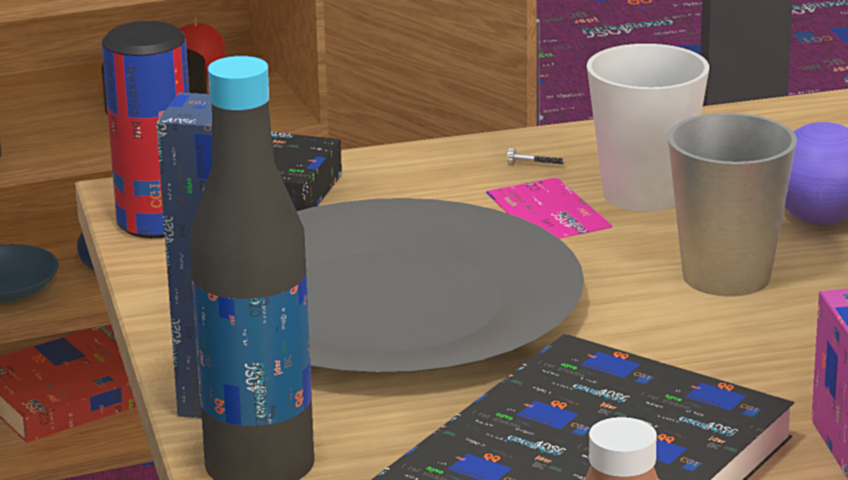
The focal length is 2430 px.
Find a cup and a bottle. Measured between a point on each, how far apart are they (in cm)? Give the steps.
Cup: pixel (642, 118), depth ≈ 156.7 cm
Bottle: pixel (250, 293), depth ≈ 124.9 cm
Difference in the image plane ≈ 25.3 cm
Depth difference = 156.7 - 124.9 = 31.8 cm
Total distance = √(difference in the image plane² + depth difference²) = √(25.3² + 31.8²) = 40.6 cm
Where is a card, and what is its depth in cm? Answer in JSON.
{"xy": [550, 207], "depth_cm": 161.2}
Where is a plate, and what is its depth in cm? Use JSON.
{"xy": [429, 283], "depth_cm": 150.8}
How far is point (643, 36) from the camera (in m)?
3.761
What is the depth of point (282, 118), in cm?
255.9
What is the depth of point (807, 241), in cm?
156.1
